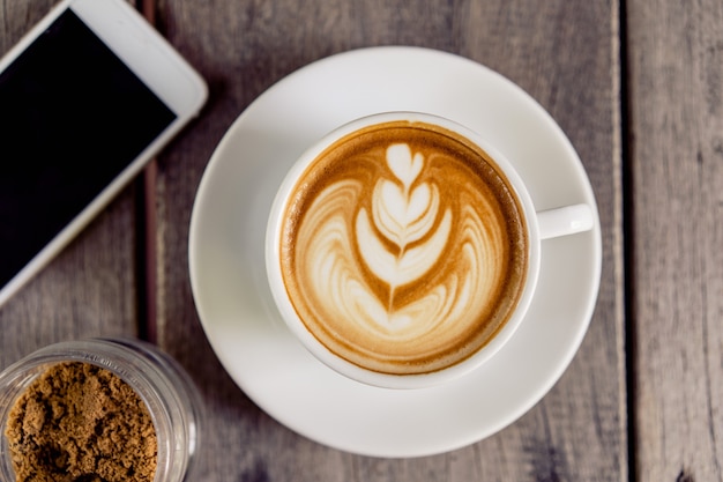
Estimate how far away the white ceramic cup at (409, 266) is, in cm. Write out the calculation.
Edge pixels: (484, 140), (320, 361)
Physical size ≈ 10.1 cm
Apparent size = sqrt((484 - 320)^2 + (361 - 140)^2) = 275 px
Focal length ≈ 1540 px
Depth = focal length * physical size / apparent size = 1540 * 10.1 / 275 = 56.6 cm
